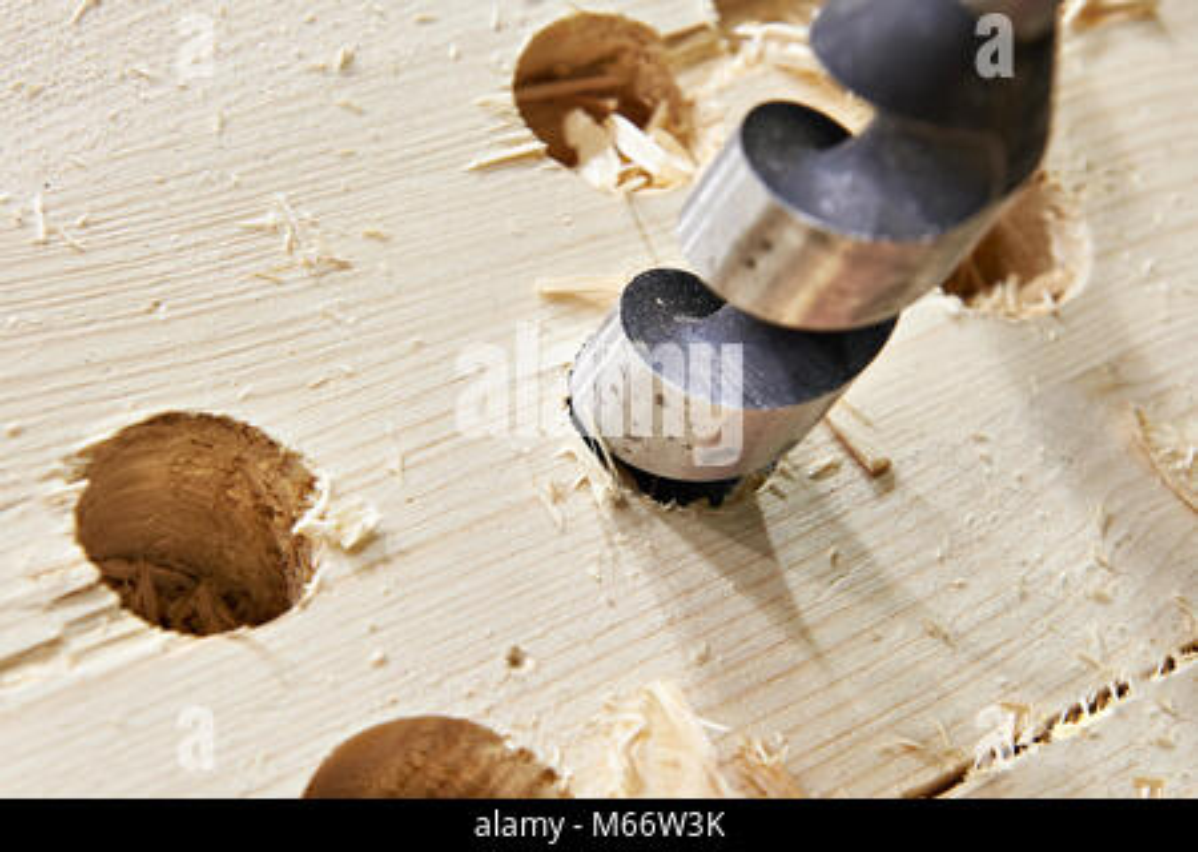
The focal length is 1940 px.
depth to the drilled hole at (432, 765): 17.3 centimetres
